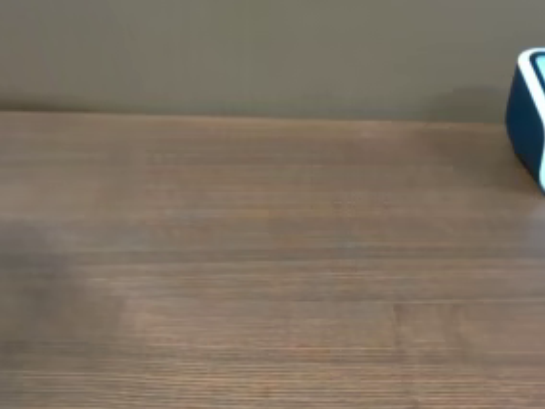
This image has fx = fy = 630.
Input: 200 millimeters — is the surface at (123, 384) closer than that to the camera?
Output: Nope
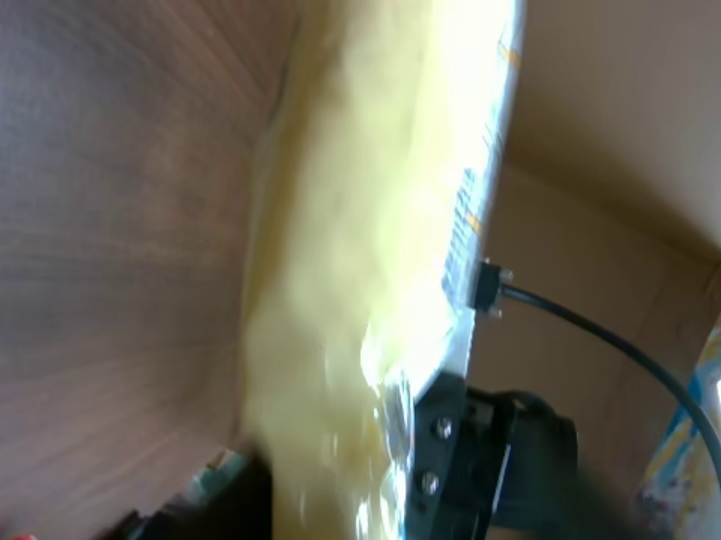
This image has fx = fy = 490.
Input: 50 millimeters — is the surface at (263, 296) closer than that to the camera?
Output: Nope
